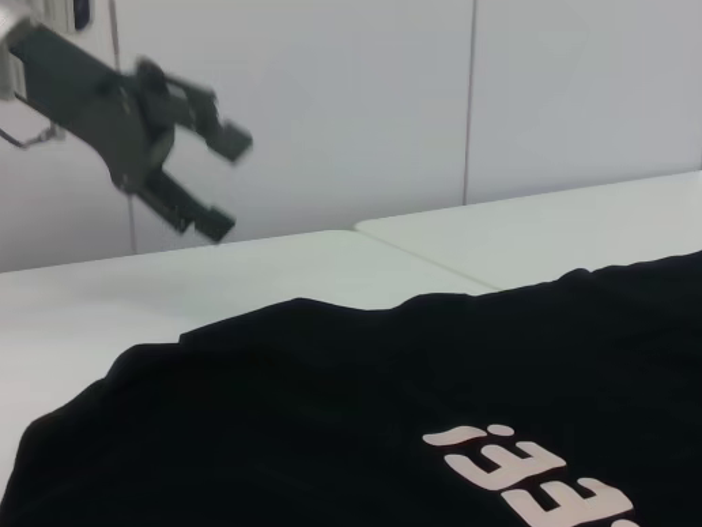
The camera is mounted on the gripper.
How distant is the point at 607,15 from the point at 48,330?
[A] 359 mm
[B] 785 mm
[C] 165 mm
[B]
How distant is the point at 184,285 from the point at 525,447?
[A] 202 mm
[B] 367 mm
[B]
How distant is the point at 177,322 from the point at 246,337?
[A] 97 mm
[B] 212 mm
[C] 45 mm
[A]
